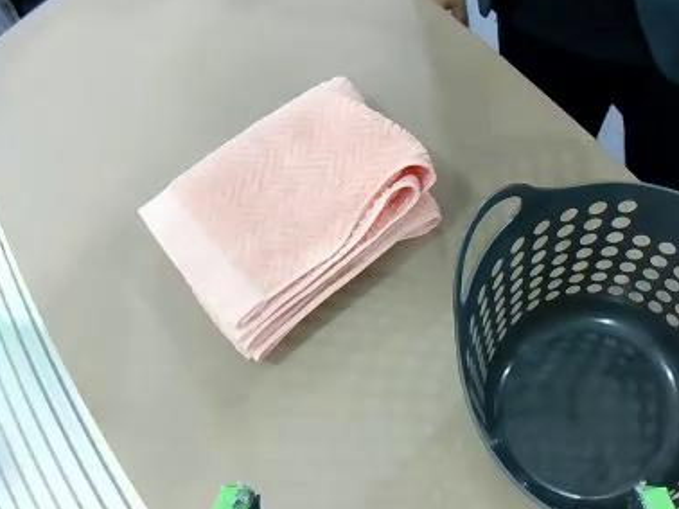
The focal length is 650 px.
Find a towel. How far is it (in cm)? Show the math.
Pixel: (291, 207)
Opposite edges: (192, 287), (402, 130)
Span in the image = √((402 − 192)² + (287 − 130)²) = 262 px
Actual span ≈ 24.5 cm
Depth = focal length × actual span / span in the image = 650 × 24.5 / 262 = 60.8 cm
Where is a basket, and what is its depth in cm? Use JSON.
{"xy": [627, 353], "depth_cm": 59.0}
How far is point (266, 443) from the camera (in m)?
0.586
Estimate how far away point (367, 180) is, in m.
0.591
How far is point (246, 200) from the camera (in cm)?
60.0
